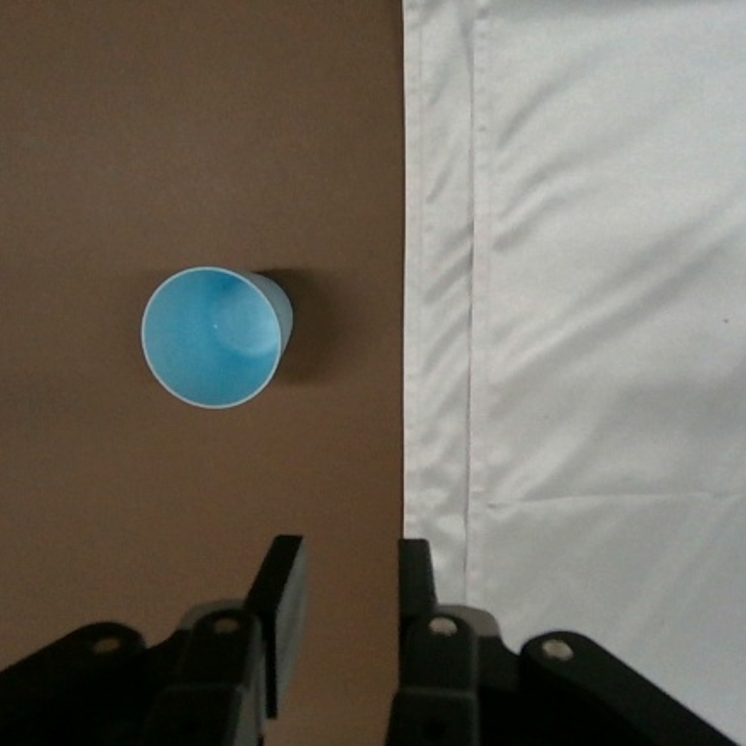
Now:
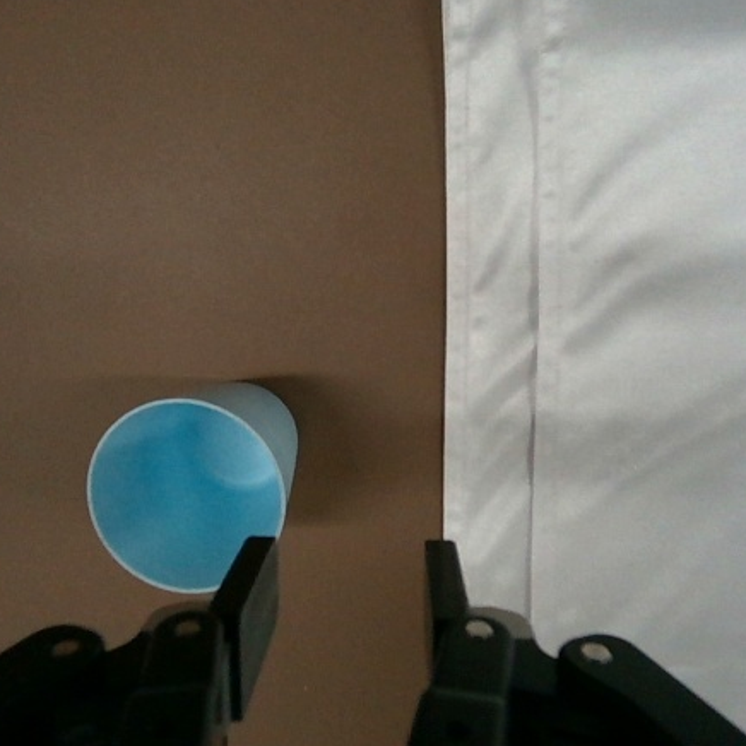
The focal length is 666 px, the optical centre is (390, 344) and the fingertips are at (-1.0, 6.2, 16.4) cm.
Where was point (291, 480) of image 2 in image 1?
[285, 348]
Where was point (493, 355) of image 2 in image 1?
[440, 252]
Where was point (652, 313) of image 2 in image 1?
[561, 221]
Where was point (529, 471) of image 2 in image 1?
[468, 341]
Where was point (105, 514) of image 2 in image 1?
[155, 351]
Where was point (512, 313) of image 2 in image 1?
[455, 221]
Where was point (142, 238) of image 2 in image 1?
[175, 163]
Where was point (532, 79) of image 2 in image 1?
[469, 40]
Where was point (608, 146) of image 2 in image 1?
[527, 91]
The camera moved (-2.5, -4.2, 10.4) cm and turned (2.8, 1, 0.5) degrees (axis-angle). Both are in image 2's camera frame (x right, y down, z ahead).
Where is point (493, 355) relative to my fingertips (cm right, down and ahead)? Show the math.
Same point in image 1: (440, 252)
Lens distortion: small
Without the rotation = (440, 252) rotated by (-2.8, -1, -0.5) degrees = (427, 285)
Shift in y = 285 - 355 = -70 px
Pixels from centre = 285 - 344 = -59 px
Depth = (focal length * move down - pixels from centre * move ahead) / shift = (666 * (-4.2) - (-59) * 10.4) / (-70) = (-2797.2 - (-613.6)) / (-70) = -2183.6 / (-70) = 31.2 cm
Right of the camera = (x - centre x) * depth / focal length = (493 - 390) * 31.2 / 666 = 4.8 cm
Down from the camera = (y - centre y) * depth / focal length = (355 - 344) * 31.2 / 666 = 0.5 cm
Offset = (right, down, depth) - fingertips = (4.8, 0.5, 31.2) - (-1.0, 6.2, 16.4) = (5.8, -5.7, 14.8) cm
Would closing now pinch that exact spot? no
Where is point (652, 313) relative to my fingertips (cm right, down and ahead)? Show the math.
Same point in image 1: (561, 221)
Lens distortion: small
Without the rotation = (561, 221) rotated by (-2.8, -1, -0.5) degrees = (546, 253)
Shift in x = 546 - 652 = -106 px
Pixels from centre = 546 - 390 = 156 px
Depth = (focal length * move right - pixels from centre * move ahead) / shift = (666 * (-2.5) - 156 * 10.4) / (-106) = (-1665 - 1622.4) / (-106) = -3287.4 / (-106) = 31.0 cm
Right of the camera = (x - centre x) * depth / focal length = (652 - 390) * 31.0 / 666 = 12.2 cm
Down from the camera = (y - centre y) * depth / focal length = (313 - 344) * 31.0 / 666 = -1.4 cm
Offset = (right, down, depth) - fingertips = (12.2, -1.4, 31.0) - (-1.0, 6.2, 16.4) = (13.2, -7.6, 14.6) cm
Would closing now pinch that exact spot? no
